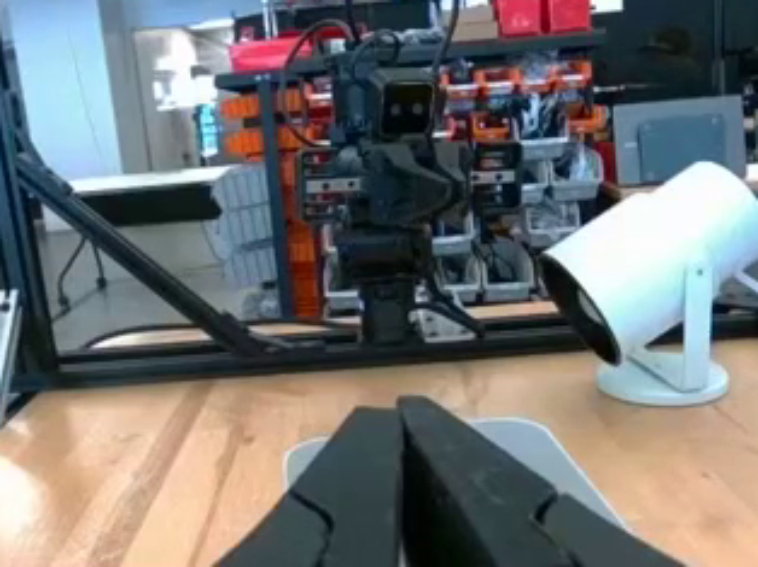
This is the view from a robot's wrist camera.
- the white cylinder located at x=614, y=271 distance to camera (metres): 0.59
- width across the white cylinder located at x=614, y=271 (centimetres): 8
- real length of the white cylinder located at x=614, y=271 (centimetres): 17
